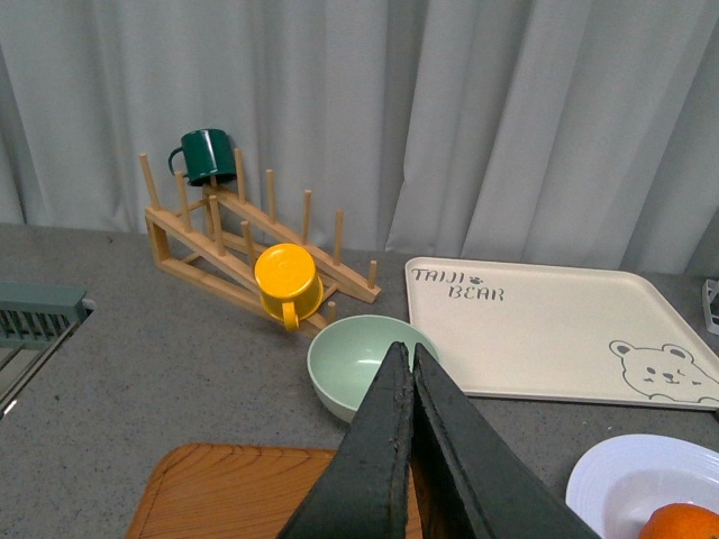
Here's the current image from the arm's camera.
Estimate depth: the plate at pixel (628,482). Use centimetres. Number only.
39

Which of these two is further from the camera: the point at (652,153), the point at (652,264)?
point at (652,264)

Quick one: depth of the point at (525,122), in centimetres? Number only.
61

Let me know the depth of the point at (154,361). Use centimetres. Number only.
51

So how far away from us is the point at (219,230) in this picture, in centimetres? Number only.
56

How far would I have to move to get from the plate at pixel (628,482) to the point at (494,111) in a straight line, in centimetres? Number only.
48

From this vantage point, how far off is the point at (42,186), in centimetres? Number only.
71

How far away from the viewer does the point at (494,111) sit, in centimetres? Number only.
63

